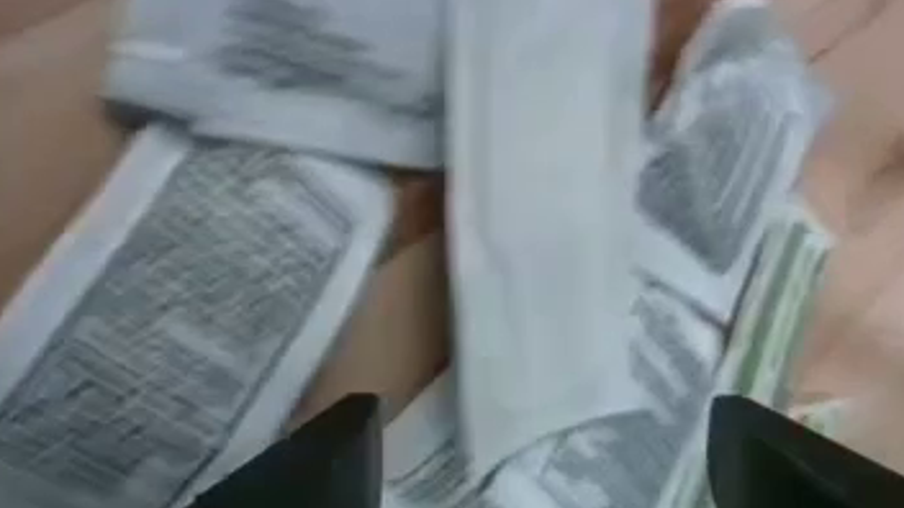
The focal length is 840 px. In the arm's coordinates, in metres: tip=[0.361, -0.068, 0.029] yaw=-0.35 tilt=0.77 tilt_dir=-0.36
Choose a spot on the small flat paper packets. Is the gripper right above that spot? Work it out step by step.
Small flat paper packets: at (170, 339)
Spot straight below the gripper: (452, 387)
Offset right in the image ≈ -0.040 m
Offset up in the image ≈ 0.018 m
Image right, in the arm's axes = (cos(yaw), sin(yaw)) = (cos(-0.35), sin(-0.35)) = (0.939, -0.343)
Image up, in the arm's axes = (-sin(yaw), cos(yaw)) = (0.343, 0.939)
Move = offset right × image right + offset up × image up = -0.040 × (0.939, -0.343) + 0.018 × (0.343, 0.939) = (-0.031, 0.031) m
Goal = tip + move = (0.361, -0.068) + (-0.031, 0.031) = (0.330, -0.037) m
Distance to move = √((-0.031)² + 0.031²) = 0.044 m
Lined up (within 0.02 m)? 0.044 ≥ 0.02, so no
